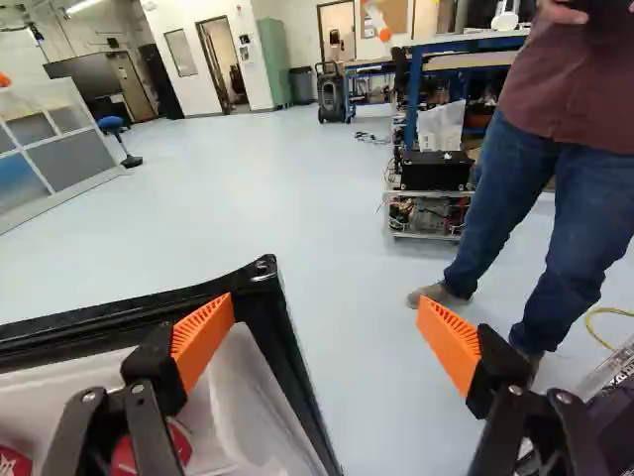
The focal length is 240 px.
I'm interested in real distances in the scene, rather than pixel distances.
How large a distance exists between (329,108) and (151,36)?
6.28 metres

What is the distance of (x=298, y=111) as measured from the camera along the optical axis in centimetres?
567.1

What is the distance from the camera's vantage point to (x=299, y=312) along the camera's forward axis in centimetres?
111.6

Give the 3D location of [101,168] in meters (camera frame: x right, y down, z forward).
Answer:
(-2.973, -1.072, 3.002)

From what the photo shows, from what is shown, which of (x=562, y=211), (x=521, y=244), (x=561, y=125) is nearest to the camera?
(x=561, y=125)

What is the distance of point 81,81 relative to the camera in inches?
195.12

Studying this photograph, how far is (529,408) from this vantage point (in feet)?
0.32

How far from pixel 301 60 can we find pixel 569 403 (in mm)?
7659

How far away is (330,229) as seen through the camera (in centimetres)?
164.7

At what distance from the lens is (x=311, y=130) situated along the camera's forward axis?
13.322 ft

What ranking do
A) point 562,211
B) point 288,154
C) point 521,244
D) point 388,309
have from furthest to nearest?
1. point 288,154
2. point 521,244
3. point 388,309
4. point 562,211

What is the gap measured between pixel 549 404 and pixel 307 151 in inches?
133.39

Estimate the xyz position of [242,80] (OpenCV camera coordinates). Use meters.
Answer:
(-2.253, -4.427, 6.092)

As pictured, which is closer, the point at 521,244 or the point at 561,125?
the point at 561,125

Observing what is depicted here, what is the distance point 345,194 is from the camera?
2.05 metres

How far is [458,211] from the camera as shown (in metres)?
1.27

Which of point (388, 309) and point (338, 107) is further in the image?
point (338, 107)

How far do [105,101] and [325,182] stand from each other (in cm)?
684.2

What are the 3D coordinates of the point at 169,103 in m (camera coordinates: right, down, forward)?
(-4.421, -4.081, 6.447)

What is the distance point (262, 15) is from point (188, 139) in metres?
3.41

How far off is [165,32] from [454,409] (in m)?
8.65

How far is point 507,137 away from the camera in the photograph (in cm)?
54.9

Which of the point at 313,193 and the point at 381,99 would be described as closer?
the point at 313,193
